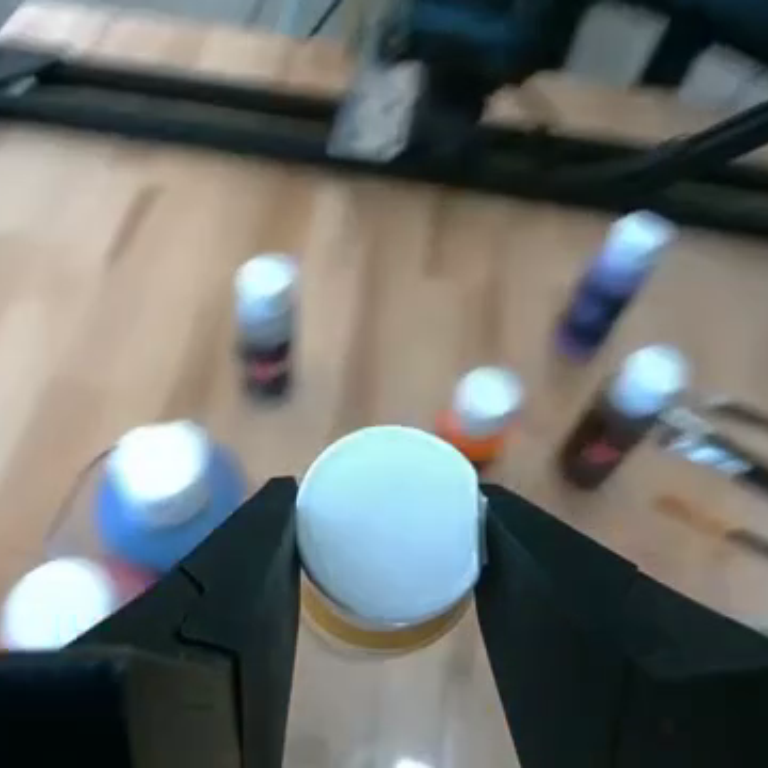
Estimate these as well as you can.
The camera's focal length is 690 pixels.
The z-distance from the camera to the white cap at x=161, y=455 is 20.6cm.
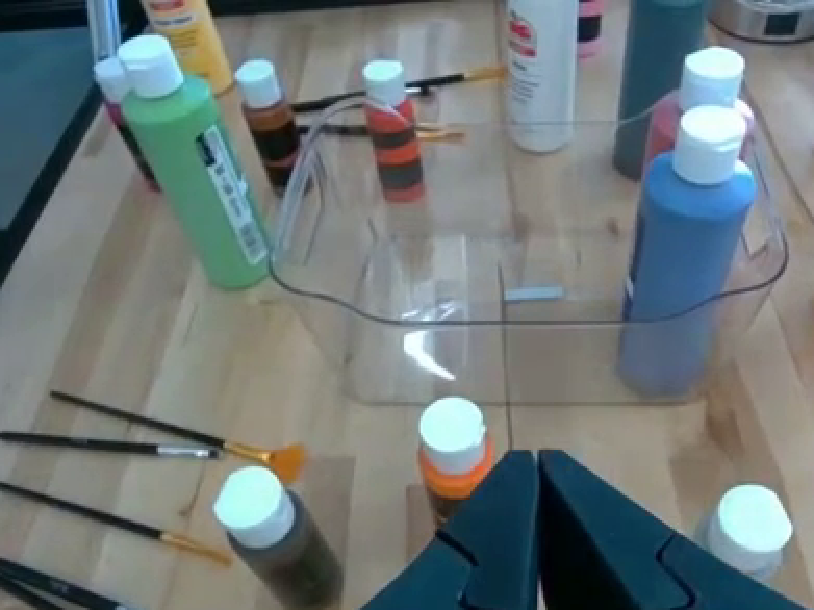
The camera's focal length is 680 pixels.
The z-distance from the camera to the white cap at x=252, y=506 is 26.2cm.
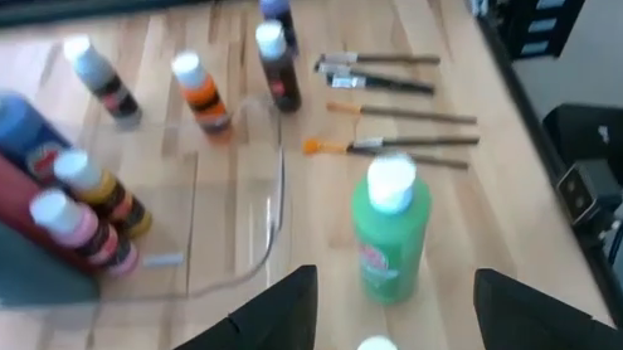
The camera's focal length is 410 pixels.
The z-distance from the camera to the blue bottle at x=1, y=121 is 29.4cm.
